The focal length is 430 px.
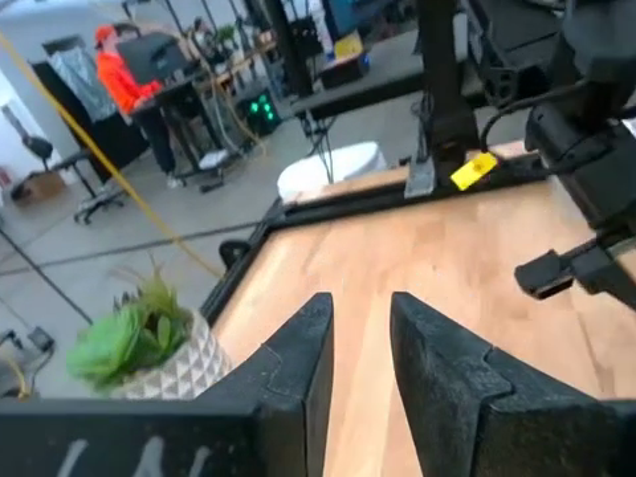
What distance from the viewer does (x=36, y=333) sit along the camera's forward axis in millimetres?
2805

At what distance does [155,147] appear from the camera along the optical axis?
15.108 feet

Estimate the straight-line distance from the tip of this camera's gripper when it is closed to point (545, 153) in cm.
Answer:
28.9

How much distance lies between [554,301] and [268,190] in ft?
11.074

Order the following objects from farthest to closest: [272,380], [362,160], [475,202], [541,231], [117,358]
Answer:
[362,160]
[475,202]
[541,231]
[117,358]
[272,380]

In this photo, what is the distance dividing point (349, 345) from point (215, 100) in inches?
178.53

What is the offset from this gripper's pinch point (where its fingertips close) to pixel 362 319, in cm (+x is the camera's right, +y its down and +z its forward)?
(4.6, 8.5, 44.6)

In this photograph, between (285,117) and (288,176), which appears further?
(285,117)

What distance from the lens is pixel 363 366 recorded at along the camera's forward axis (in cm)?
48.5

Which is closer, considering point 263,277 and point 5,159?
point 263,277

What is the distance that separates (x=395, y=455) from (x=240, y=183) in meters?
3.913

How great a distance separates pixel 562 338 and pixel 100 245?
4.288 meters

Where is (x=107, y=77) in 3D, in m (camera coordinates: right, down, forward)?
(-2.039, -1.563, 4.185)

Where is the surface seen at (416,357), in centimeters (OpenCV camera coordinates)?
(1.9, 2.3, 8.3)

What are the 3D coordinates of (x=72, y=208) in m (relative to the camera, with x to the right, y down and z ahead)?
(-2.992, -0.362, 5.243)

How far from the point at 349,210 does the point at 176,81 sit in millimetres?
4080

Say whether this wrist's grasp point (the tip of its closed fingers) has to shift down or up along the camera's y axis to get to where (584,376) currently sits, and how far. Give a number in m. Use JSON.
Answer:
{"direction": "down", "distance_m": 0.105}

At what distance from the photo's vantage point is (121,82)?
13.824 feet

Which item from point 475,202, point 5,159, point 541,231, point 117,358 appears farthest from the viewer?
point 5,159

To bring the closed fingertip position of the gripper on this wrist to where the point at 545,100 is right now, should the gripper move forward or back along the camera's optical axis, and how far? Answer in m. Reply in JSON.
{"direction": "forward", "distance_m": 0.188}

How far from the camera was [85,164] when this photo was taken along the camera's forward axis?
534.3cm

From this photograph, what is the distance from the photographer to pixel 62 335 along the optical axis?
9.116 feet

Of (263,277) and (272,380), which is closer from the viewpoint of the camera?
(272,380)

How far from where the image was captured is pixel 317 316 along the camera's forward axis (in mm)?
90

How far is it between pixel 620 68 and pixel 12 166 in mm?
6691

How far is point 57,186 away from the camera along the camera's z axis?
223.88 inches

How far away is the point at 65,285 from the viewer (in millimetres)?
3503
